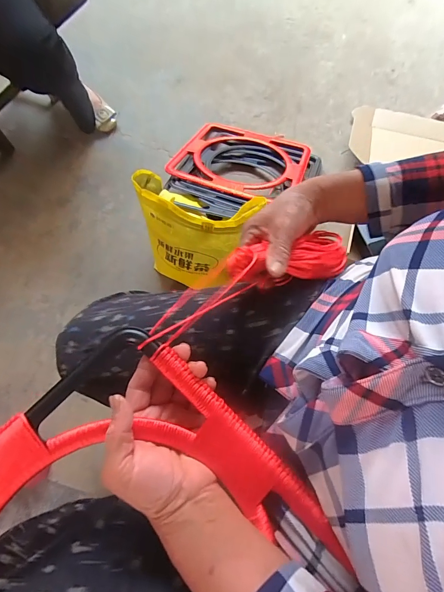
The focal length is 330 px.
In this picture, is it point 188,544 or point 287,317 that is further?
point 287,317

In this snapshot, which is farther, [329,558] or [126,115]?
[126,115]

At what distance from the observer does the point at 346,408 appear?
0.227 m

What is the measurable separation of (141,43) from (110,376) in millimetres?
1284

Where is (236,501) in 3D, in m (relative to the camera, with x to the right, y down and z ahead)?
(0.013, 0.180, 0.300)

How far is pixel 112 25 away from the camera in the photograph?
1127mm

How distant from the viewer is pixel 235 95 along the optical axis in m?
1.038

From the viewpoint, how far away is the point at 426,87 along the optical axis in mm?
987

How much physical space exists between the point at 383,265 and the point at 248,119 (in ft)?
2.973

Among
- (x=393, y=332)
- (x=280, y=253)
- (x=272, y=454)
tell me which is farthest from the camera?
(x=280, y=253)

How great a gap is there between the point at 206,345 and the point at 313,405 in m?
0.145

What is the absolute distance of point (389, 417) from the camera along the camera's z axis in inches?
8.60

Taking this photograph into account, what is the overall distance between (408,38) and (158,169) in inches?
37.80

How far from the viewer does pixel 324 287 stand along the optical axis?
1.217 ft

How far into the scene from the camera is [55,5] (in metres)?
0.802

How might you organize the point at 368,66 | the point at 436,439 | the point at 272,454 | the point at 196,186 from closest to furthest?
the point at 436,439 < the point at 272,454 < the point at 196,186 < the point at 368,66

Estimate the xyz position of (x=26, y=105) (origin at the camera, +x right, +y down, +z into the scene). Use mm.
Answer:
(-622, -610, 1038)

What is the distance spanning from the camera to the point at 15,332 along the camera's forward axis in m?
0.782

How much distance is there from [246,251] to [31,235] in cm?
71.9

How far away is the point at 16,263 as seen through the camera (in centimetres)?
82.8

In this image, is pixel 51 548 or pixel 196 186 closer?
pixel 51 548

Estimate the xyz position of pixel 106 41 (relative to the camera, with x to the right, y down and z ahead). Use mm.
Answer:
(-416, -922, 1164)

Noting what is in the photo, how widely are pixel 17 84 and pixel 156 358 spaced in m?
0.786
